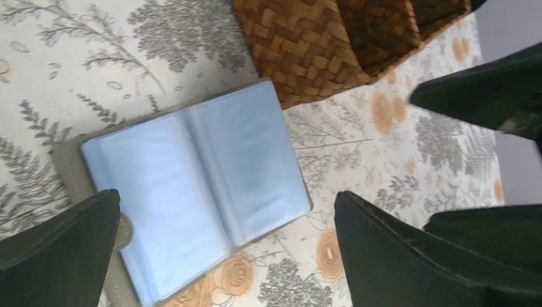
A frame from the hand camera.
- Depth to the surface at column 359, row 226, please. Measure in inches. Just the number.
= 4.9
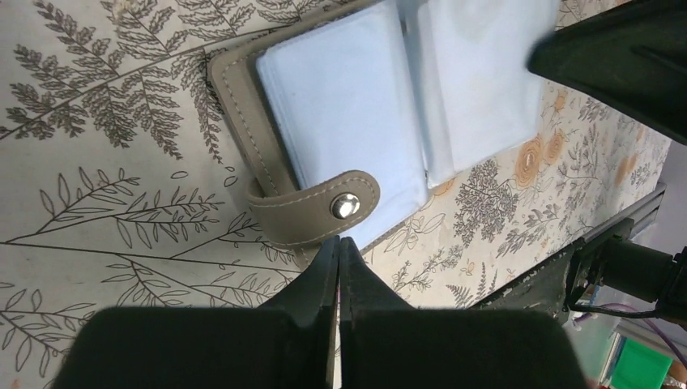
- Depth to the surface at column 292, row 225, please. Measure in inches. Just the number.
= 4.3
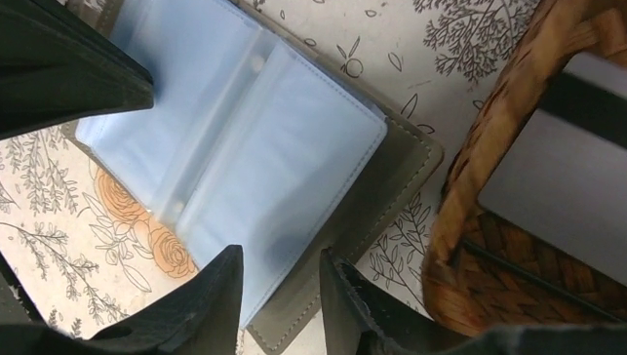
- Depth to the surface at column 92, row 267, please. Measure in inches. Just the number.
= 8.6
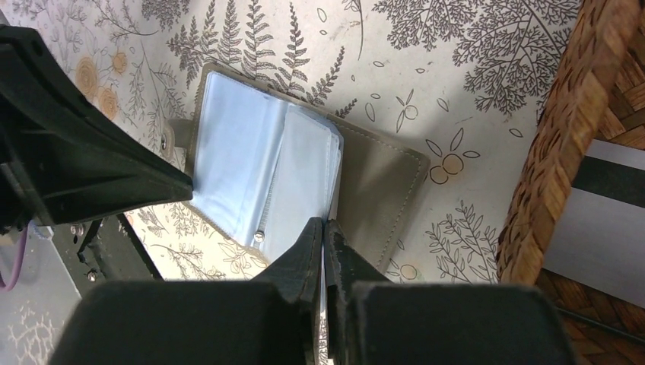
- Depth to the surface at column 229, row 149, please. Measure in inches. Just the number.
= 8.2
